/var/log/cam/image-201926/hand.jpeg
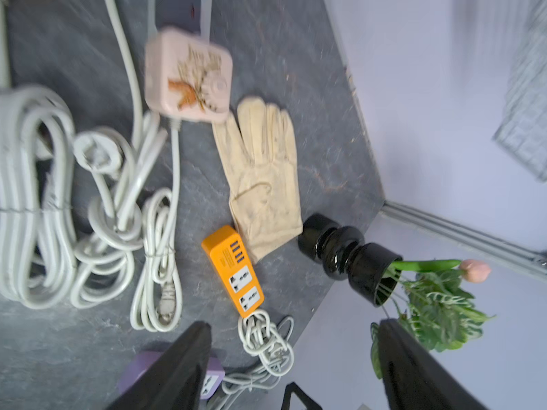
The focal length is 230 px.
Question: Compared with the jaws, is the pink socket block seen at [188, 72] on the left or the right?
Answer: left

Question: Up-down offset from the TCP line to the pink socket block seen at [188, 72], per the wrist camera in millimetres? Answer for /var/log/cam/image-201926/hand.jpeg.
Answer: up 92 mm

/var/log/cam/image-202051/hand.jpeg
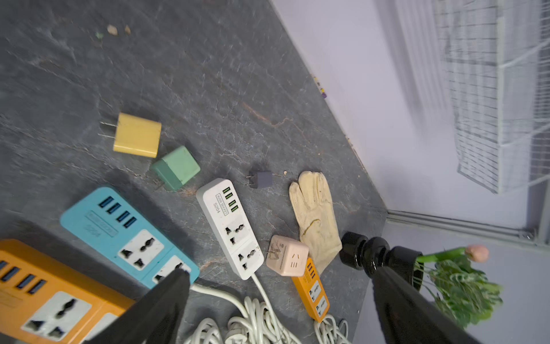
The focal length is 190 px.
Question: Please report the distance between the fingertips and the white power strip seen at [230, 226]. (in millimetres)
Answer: 220 mm

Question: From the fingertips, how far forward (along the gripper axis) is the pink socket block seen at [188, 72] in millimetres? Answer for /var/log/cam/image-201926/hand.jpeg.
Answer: 147 mm

